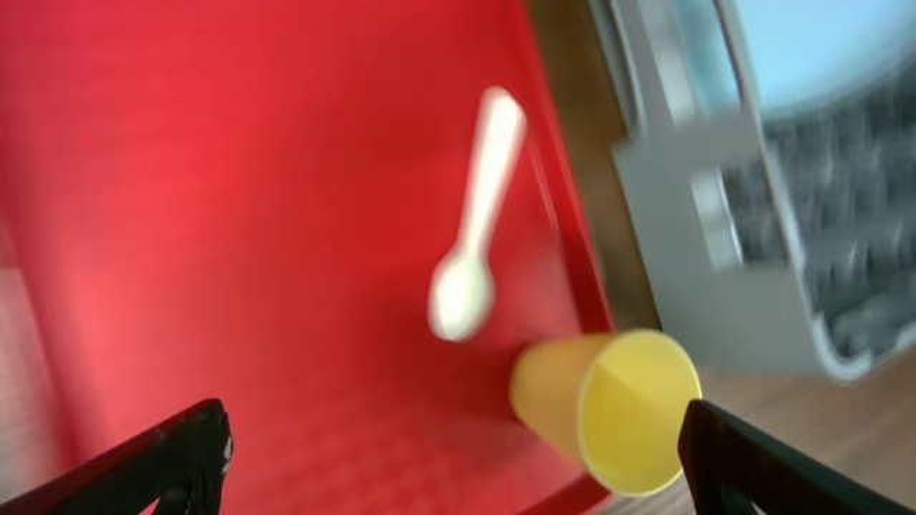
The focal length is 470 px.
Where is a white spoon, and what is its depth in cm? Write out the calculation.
Pixel: (463, 281)
Edges: (452, 341), (500, 88)
Size in pixels = sqrt((500 - 452)^2 + (341 - 88)^2) = 258 px
True size: about 16.6 cm
Distance from the camera = focal length * true size / size in pixels = 470 * 16.6 / 258 = 30.2 cm
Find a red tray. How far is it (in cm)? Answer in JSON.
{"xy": [239, 133], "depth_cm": 24.4}
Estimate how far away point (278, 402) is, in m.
0.238
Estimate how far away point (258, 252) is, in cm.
24.2
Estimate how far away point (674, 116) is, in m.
0.287
